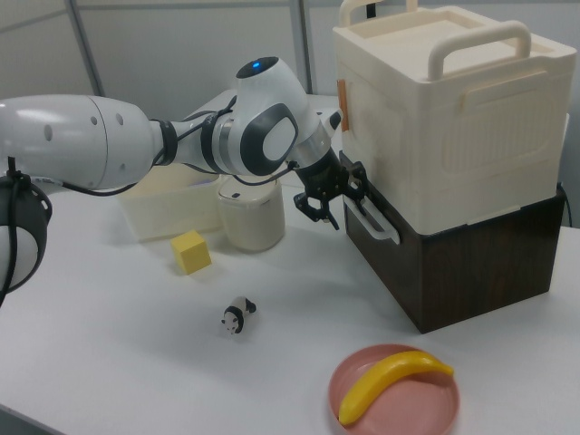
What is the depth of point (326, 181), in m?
0.921
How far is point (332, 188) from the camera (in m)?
0.965
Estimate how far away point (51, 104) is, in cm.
57.4
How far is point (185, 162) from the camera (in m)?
0.847
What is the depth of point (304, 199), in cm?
97.7
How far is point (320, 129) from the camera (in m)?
0.873
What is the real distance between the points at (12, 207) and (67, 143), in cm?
9.4
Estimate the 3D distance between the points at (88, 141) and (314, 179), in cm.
42.0
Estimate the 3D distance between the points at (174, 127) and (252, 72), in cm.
14.0
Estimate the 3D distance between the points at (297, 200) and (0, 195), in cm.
54.5
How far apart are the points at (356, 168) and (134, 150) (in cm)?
44.6
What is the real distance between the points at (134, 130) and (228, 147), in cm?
18.5
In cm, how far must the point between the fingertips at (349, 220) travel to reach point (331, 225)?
3.7
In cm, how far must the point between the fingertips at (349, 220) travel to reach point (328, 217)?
5.2
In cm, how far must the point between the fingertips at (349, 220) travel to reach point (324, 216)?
5.9
